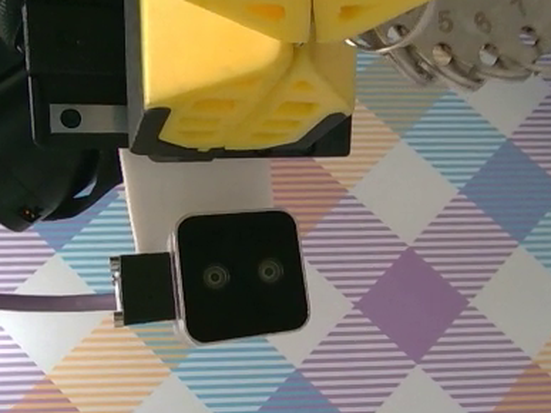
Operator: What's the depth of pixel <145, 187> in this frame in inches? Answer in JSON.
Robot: {"result_in": 7.4}
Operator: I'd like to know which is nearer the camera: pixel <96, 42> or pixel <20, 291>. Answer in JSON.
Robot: {"result": "pixel <96, 42>"}
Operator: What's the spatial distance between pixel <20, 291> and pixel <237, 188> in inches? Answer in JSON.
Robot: {"result_in": 18.7}
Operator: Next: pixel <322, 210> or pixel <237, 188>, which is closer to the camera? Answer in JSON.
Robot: {"result": "pixel <237, 188>"}
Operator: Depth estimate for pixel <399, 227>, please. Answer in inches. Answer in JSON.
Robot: {"result_in": 23.7}
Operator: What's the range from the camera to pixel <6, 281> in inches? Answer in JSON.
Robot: {"result_in": 23.3}
